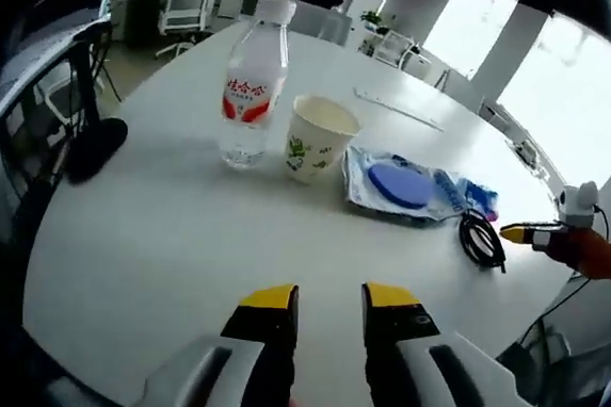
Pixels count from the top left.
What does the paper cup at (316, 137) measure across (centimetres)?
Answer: 6.0 cm
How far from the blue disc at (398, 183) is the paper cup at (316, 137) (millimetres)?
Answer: 149 mm
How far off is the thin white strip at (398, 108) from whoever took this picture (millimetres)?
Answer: 553 mm
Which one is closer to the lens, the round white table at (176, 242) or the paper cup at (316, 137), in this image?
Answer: the round white table
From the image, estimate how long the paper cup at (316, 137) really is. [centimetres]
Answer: 9.1 cm
